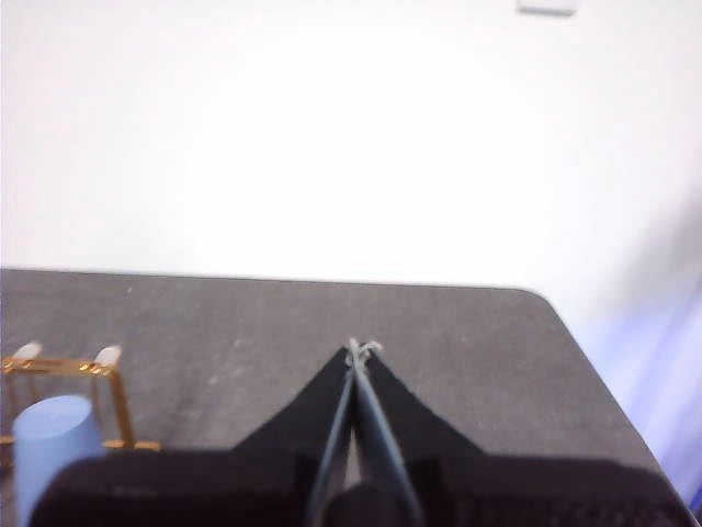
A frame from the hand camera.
What's the camera depth reading for the surface at (272, 120) in millimetres? A rough figure will do.
768
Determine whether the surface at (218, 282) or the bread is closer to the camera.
Not found
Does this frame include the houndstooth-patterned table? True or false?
False
From the camera, how far is the rack in millimetres? A rough figure will do.
440
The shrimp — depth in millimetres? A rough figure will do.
Shrimp not visible
Give a pixel on the cup, and its distance along the optical axis in millimetres.
(51, 437), 391 millimeters
How far away does the surface at (534, 378) sit from the point where this was shot in millimetres? A rough figure will do.
719
